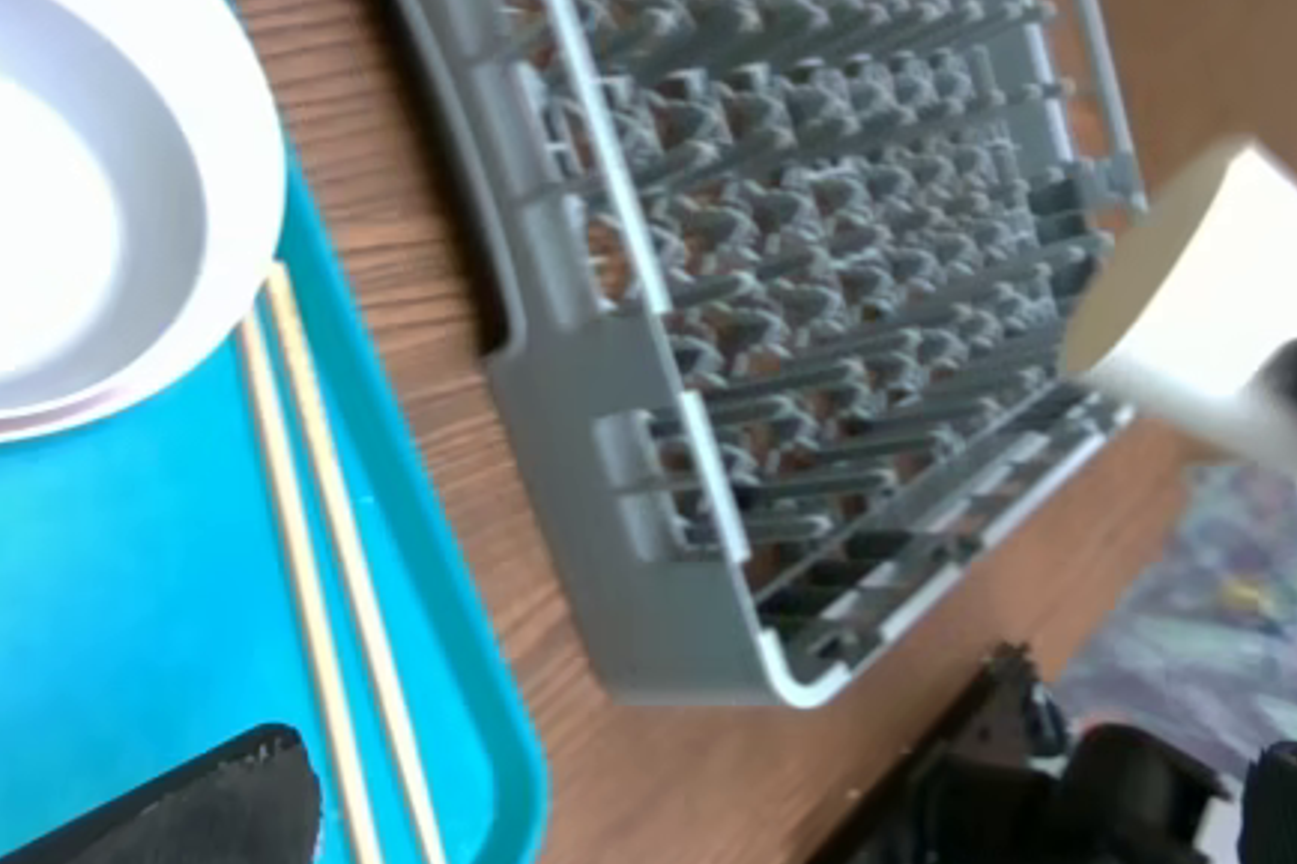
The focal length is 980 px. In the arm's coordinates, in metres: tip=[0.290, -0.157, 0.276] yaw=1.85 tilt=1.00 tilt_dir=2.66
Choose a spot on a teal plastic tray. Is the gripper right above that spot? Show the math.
Teal plastic tray: at (67, 635)
Where the gripper would land: (63, 667)
Error right in the picture ≈ 0.000 m
Error up in the picture ≈ 0.009 m
Picture right, in the arm's axes = (cos(yaw), sin(yaw)) = (cos(1.85), sin(1.85)) = (-0.276, 0.961)
Picture up, in the arm's axes = (-sin(yaw), cos(yaw)) = (-0.961, -0.276)
Move = error right × picture right + error up × picture up = 0.000 × (-0.276, 0.961) + 0.009 × (-0.961, -0.276) = (-0.009, -0.002) m
Target = tip + move = (0.290, -0.157) + (-0.009, -0.002) = (0.281, -0.159) m
Distance to move = √((-0.009)² + (-0.002)²) = 0.009 m
Lined up (within 0.02 m)? 0.009 < 0.02, so yes
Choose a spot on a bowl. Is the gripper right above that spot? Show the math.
Bowl: at (52, 130)
Where the gripper would land: (63, 667)
Error right in the picture ≈ -0.026 m
Error up in the picture ≈ 0.158 m
Picture right, in the arm's axes = (cos(yaw), sin(yaw)) = (cos(1.85), sin(1.85)) = (-0.276, 0.961)
Picture up, in the arm's axes = (-sin(yaw), cos(yaw)) = (-0.961, -0.276)
Move = error right × picture right + error up × picture up = -0.026 × (-0.276, 0.961) + 0.158 × (-0.961, -0.276) = (-0.145, -0.069) m
Target = tip + move = (0.290, -0.157) + (-0.145, -0.069) = (0.145, -0.226) m
Distance to move = √((-0.145)² + (-0.069)²) = 0.161 m
Lined up (within 0.02 m)? 0.161 ≥ 0.02, so no
